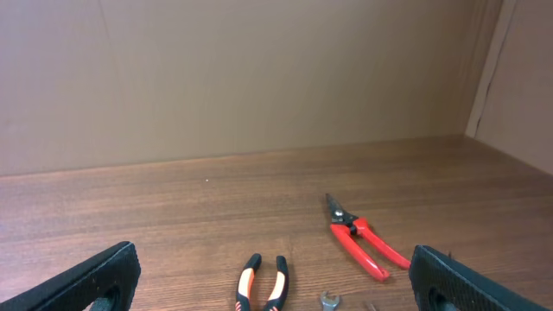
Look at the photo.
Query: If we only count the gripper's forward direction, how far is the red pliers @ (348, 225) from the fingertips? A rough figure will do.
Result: 24 cm
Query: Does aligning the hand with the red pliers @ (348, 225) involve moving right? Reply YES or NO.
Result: YES
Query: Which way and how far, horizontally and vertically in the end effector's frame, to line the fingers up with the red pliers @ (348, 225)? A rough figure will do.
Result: 10 cm right, 18 cm down
